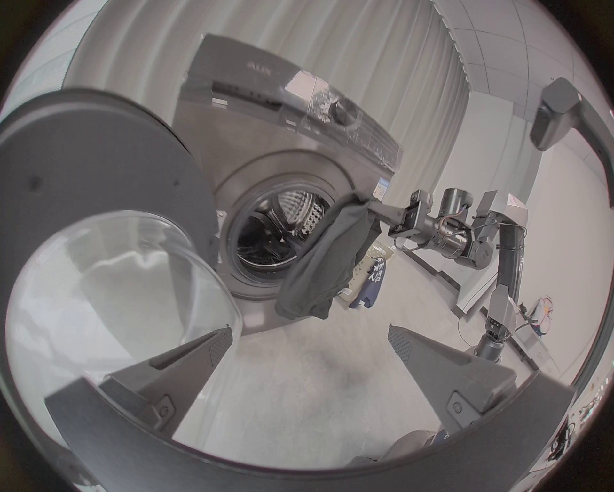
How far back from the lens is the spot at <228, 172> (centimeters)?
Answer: roughly 26.7 centimetres
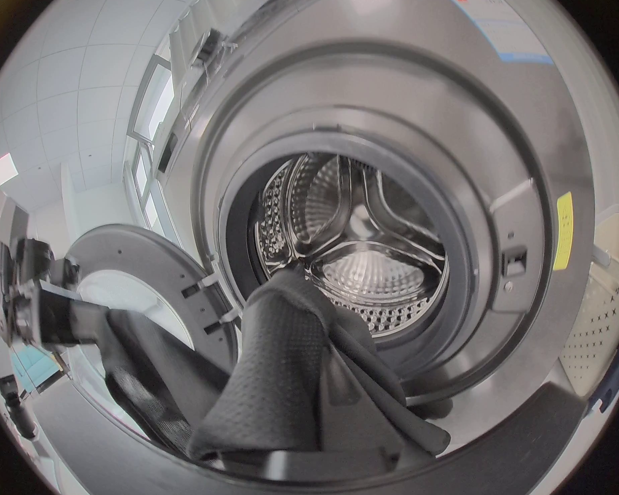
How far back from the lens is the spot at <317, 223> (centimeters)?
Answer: roughly 50.1 centimetres
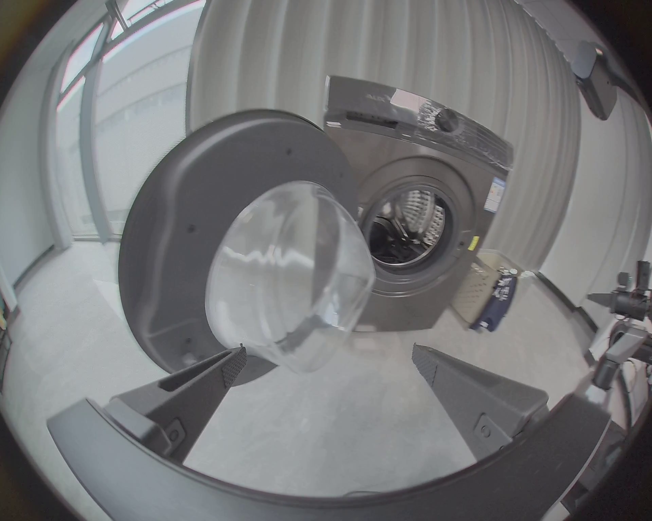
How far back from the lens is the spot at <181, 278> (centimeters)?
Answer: roughly 12.8 centimetres
